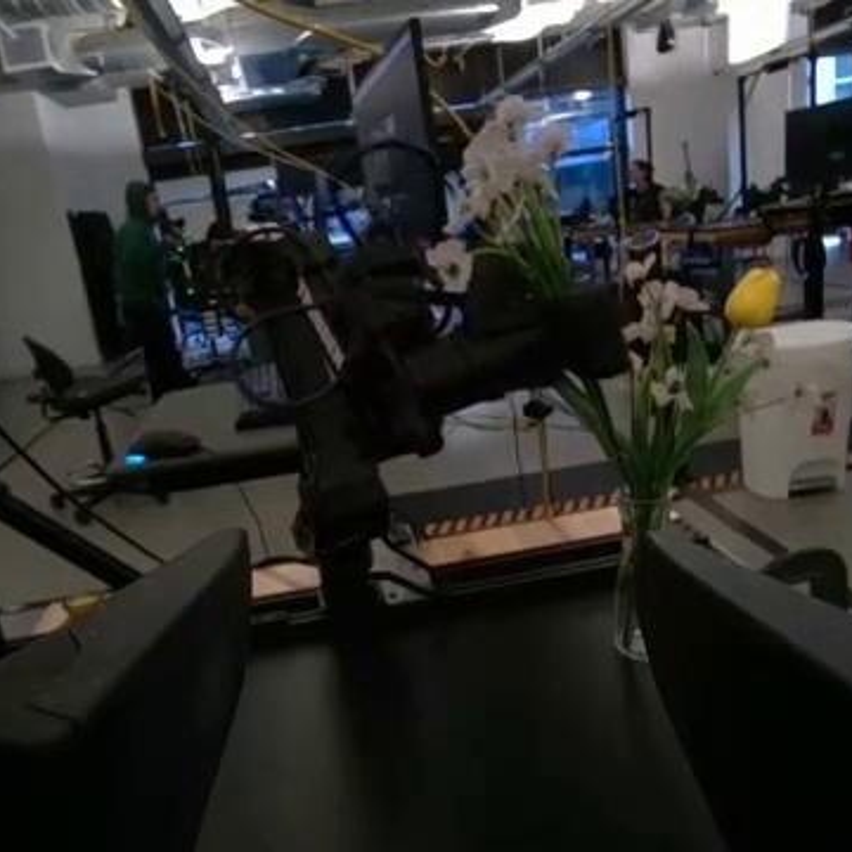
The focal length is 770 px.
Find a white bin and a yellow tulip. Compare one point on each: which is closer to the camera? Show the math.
White bin: pixel (801, 394), depth ≈ 275.8 cm
Yellow tulip: pixel (758, 292), depth ≈ 59.5 cm
Comparison: 59.5 < 275.8
Closer to the camera: yellow tulip
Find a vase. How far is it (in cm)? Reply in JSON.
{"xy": [642, 512], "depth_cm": 63.8}
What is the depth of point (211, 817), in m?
0.541
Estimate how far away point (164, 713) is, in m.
0.073
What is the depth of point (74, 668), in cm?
6.5
